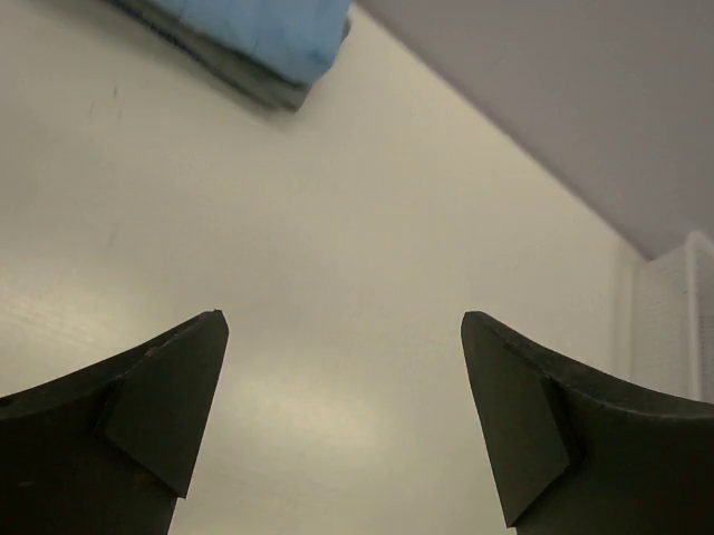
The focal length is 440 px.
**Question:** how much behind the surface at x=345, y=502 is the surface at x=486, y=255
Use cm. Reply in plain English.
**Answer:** About 20.4 cm further away.

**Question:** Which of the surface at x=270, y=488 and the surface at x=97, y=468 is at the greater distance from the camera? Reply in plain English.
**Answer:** The surface at x=270, y=488, it's more distant.

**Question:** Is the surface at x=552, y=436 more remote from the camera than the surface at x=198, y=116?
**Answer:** Nope.

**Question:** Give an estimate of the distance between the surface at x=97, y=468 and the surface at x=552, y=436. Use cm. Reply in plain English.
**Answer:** approx 8.6 cm

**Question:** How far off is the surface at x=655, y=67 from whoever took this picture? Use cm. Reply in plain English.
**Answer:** Roughly 49.2 cm.

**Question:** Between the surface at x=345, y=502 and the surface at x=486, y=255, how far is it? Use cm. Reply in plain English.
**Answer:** 37.1 cm or so.

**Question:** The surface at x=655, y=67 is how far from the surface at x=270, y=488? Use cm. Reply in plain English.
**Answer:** Around 60.3 cm.

